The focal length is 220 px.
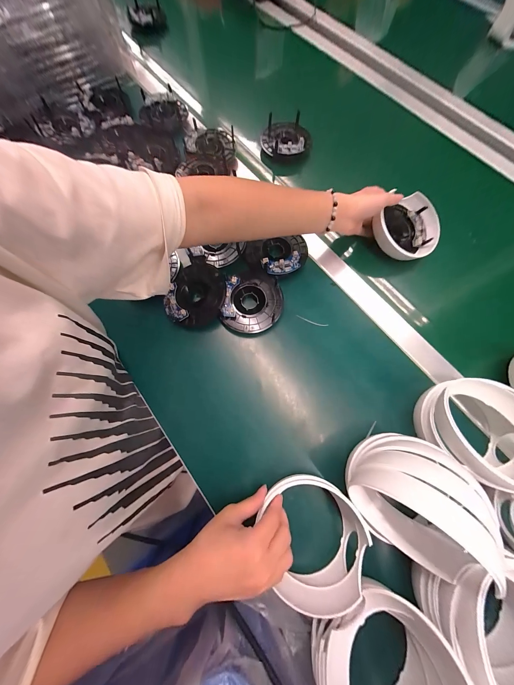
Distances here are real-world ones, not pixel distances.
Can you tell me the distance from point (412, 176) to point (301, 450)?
817mm

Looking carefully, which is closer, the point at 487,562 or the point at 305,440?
the point at 487,562

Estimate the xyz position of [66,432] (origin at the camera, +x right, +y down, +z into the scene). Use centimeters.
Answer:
(-14.9, 7.1, 17.6)

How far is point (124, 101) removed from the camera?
48.3 centimetres

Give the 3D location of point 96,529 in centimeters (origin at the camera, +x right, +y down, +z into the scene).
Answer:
(-12.9, 15.1, 18.1)

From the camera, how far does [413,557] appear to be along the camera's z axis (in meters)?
0.230

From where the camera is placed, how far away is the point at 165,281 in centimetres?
26.6

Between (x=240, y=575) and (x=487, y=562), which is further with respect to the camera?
(x=240, y=575)

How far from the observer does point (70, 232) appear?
0.572ft

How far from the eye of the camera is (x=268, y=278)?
35.6cm

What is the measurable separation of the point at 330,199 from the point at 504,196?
59.5cm

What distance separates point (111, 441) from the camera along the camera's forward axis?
0.214 metres

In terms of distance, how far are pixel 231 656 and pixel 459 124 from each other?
969mm

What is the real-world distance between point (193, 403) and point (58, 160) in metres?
0.292

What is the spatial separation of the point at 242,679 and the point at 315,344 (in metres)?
0.320

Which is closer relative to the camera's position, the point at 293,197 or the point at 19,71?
the point at 293,197

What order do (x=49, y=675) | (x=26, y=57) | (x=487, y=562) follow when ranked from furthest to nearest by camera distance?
(x=26, y=57), (x=49, y=675), (x=487, y=562)

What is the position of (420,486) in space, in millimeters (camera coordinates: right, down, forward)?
(138, 122, 190)

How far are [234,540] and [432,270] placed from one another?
915 mm

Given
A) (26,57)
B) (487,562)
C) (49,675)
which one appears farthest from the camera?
(26,57)

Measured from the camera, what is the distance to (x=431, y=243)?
0.383 meters

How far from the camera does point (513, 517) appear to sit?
0.811 feet

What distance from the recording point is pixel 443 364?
0.341m
